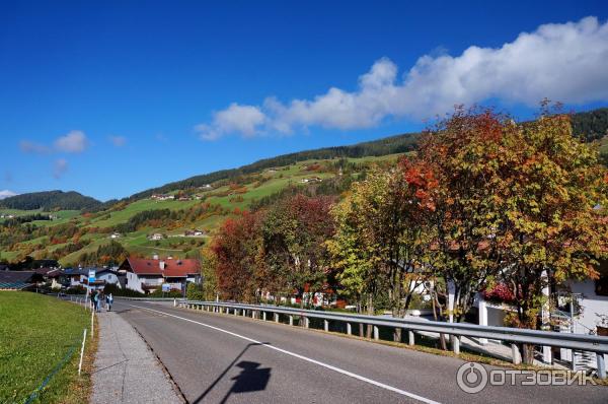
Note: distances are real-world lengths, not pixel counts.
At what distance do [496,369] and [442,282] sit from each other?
28.9ft

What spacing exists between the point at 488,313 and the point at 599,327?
1249 centimetres

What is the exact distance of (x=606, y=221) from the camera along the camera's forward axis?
42.8 feet

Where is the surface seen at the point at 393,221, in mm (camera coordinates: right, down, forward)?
(3851, 849, 20203)

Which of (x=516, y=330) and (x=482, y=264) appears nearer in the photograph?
(x=516, y=330)

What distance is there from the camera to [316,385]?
8820mm

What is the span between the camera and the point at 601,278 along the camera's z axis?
61.4ft

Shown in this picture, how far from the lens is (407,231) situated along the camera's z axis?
19.7 meters

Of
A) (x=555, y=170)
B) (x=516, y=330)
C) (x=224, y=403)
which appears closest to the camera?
(x=224, y=403)

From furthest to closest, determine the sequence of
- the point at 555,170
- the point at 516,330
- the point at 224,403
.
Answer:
the point at 555,170, the point at 516,330, the point at 224,403

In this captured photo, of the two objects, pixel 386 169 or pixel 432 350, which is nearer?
pixel 432 350

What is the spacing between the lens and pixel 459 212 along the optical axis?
15.3 meters

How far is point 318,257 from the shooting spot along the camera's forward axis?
30516 millimetres

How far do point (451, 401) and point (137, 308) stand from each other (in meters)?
48.7

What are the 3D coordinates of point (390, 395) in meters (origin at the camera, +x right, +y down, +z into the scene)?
(1.43, 3.18, 7.75)

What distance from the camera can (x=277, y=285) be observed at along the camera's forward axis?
3372cm

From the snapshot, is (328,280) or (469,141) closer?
(469,141)

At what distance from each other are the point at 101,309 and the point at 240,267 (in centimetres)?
1723

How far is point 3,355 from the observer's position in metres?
13.8

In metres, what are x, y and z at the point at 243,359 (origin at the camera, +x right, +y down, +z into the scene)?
(-1.54, 4.04, 12.05)

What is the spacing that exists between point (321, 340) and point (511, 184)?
312 inches

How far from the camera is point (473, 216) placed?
14141 mm

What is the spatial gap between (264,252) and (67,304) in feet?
91.0
